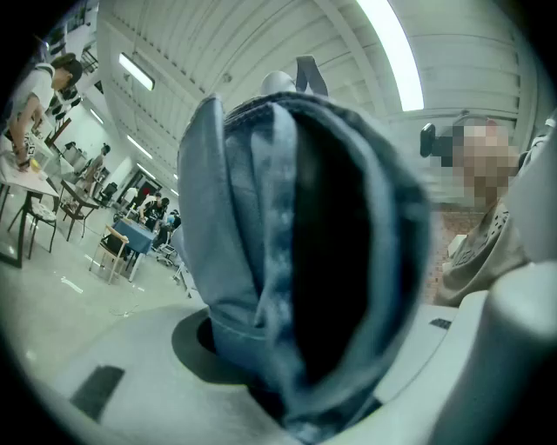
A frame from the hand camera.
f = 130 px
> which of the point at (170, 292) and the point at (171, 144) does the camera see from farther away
The point at (171, 144).
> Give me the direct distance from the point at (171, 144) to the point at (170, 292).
3.55 metres.
